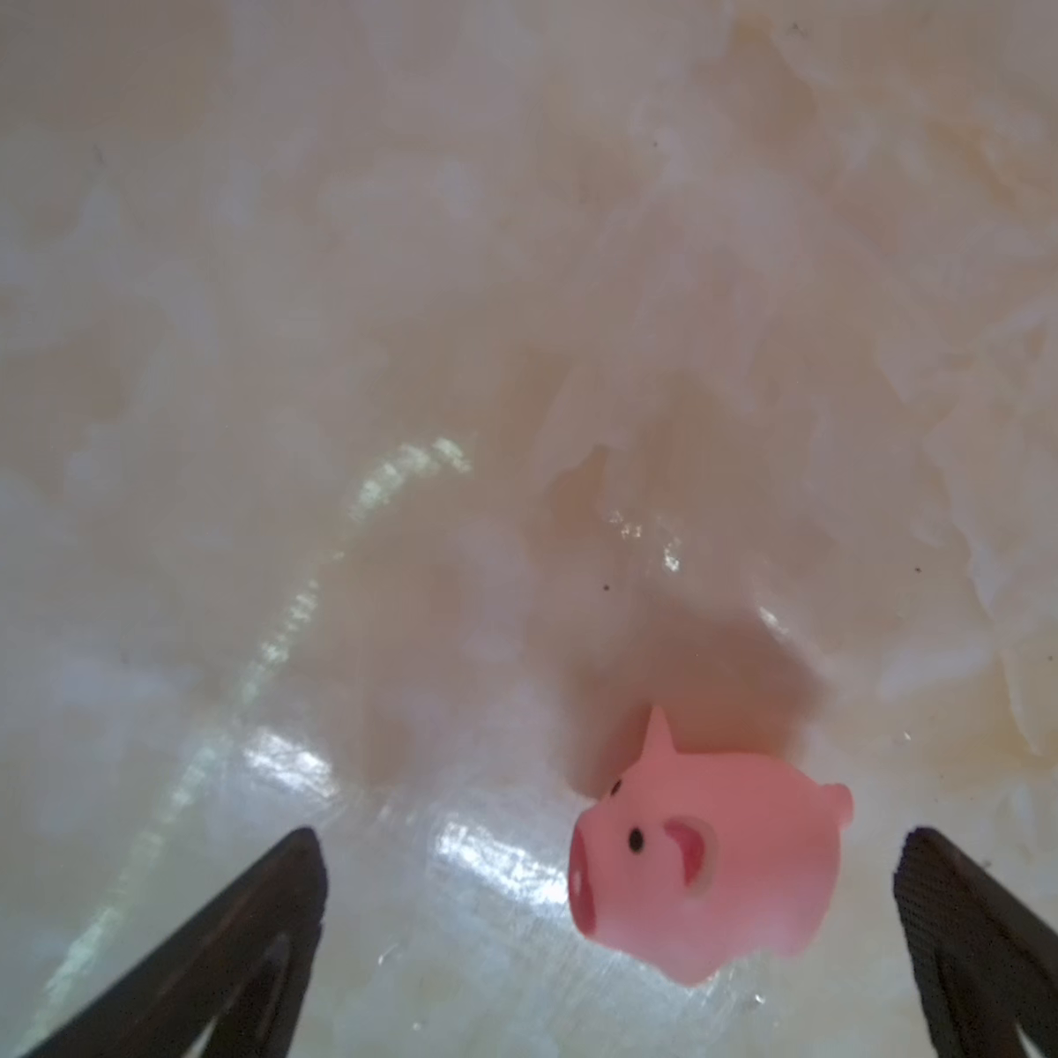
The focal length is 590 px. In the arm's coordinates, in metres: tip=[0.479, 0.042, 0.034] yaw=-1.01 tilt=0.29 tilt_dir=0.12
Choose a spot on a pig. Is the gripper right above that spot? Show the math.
Pig: at (707, 846)
Going straight down, the gripper lands at: (610, 858)
Offset right in the image: about 0.015 m
Offset up in the image: about 0.005 m
Image right, in the arm's axes = (cos(yaw), sin(yaw)) = (cos(-1.01), sin(-1.01)) = (0.532, -0.847)
Image up, in the arm's axes = (-sin(yaw), cos(yaw)) = (0.847, 0.532)
Move = offset right * image right + offset up * image up = 0.015 * (0.532, -0.847) + 0.005 * (0.847, 0.532) = (0.012, -0.010) m
New position = tip + move = (0.479, 0.042) + (0.012, -0.010) = (0.491, 0.032) m
Distance to move = sqrt(0.012^2 + (-0.010)^2) = 0.016 m
Lined up (within 0.02 m)? 0.016 < 0.02, so yes
